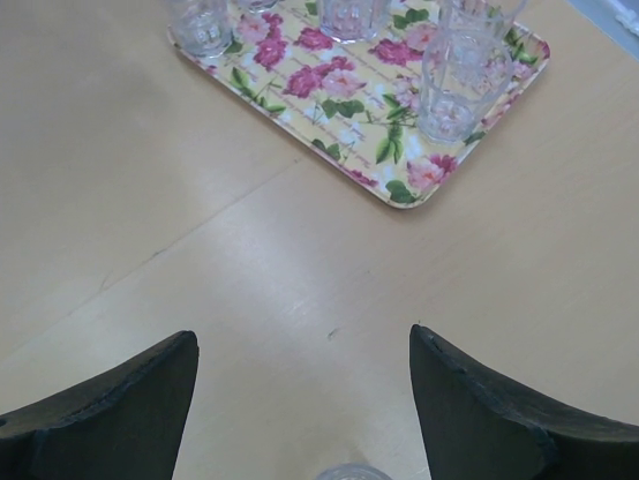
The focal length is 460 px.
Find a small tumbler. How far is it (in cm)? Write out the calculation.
Location: (202, 25)
Endpoints: (172, 28), (231, 28)
Size in pixels = 231 - 172 = 59 px
Real size: about 5.5 cm
Depth = focal length * real size / size in pixels = 460 * 5.5 / 59 = 42.9 cm
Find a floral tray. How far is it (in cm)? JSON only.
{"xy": [345, 98], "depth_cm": 40.2}
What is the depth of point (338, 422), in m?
0.327
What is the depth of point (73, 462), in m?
0.075
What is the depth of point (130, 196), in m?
0.390
